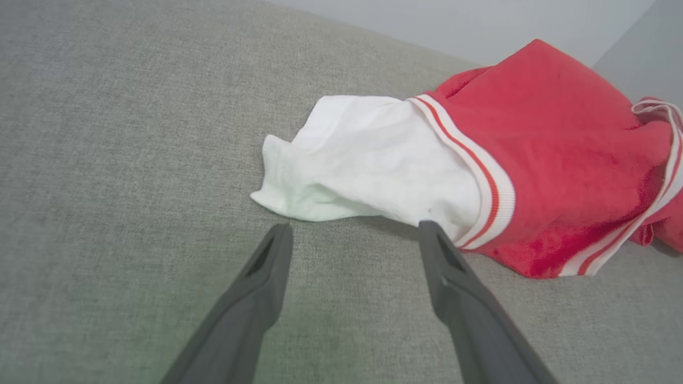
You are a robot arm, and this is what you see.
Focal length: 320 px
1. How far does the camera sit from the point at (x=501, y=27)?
About 480 mm
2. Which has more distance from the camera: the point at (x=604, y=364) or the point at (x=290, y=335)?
The point at (x=604, y=364)
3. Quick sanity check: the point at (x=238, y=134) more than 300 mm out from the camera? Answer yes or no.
No
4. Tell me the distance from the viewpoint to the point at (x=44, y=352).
About 125 mm
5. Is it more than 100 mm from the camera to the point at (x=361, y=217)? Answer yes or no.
Yes
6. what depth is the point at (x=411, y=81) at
About 297 mm
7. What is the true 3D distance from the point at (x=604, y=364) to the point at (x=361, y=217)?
About 168 mm
